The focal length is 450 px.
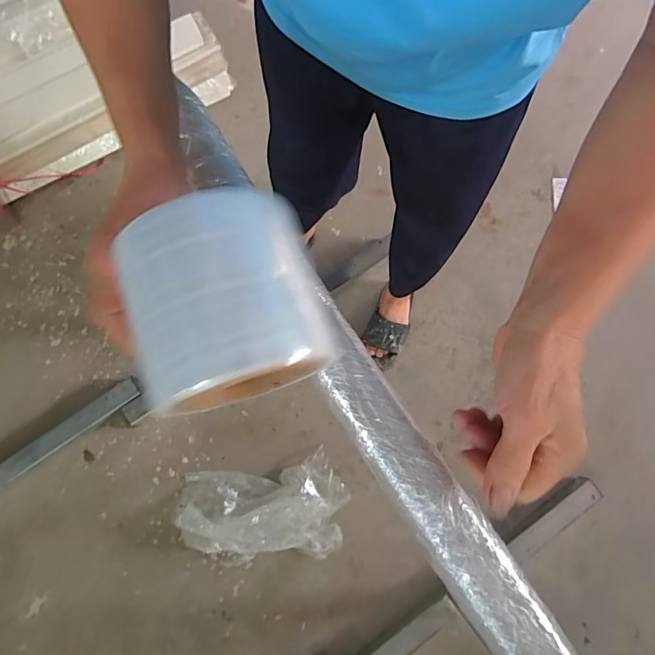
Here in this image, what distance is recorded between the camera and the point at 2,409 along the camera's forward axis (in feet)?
3.529

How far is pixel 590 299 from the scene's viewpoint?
276 millimetres

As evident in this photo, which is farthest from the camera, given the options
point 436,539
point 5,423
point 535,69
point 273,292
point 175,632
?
point 5,423

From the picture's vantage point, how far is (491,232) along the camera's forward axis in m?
1.224

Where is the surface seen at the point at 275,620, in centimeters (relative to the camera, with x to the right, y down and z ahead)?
(-11.0, 61.6, 94.6)

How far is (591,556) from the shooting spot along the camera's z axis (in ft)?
3.109

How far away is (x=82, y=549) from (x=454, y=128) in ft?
3.612

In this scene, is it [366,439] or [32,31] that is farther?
[32,31]

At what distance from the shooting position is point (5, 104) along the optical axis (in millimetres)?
1023

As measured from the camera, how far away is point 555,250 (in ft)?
0.966

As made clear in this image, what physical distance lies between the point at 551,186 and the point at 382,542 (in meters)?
1.012

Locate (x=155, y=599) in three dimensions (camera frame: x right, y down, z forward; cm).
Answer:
(-37.3, 59.2, 98.0)

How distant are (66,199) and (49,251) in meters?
0.149

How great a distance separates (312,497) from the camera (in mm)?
990

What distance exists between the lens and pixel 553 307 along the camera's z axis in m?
0.273

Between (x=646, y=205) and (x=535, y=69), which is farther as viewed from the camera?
(x=535, y=69)

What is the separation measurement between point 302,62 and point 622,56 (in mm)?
1073

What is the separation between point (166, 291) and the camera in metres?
0.244

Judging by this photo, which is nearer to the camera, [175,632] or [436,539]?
[436,539]

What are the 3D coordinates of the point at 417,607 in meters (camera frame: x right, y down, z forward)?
(0.188, 0.582, 0.938)

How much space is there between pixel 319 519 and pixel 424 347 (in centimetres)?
47.7

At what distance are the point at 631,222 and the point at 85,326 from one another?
1.181 metres

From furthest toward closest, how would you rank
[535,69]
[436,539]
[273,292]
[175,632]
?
[175,632], [535,69], [436,539], [273,292]
